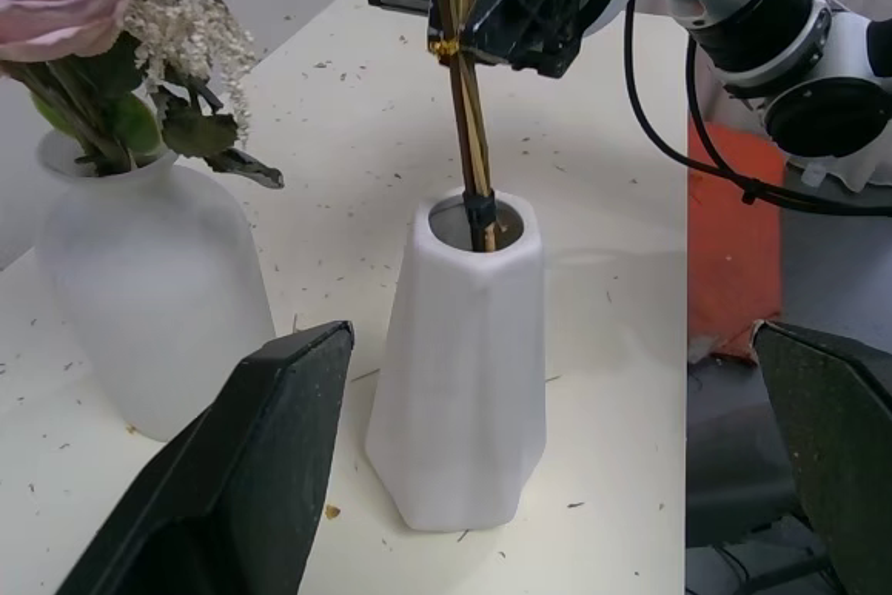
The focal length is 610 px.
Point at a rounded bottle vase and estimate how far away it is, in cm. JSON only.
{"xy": [147, 285], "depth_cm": 21.7}
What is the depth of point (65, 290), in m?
0.217
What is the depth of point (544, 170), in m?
0.452
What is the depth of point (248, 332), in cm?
26.0
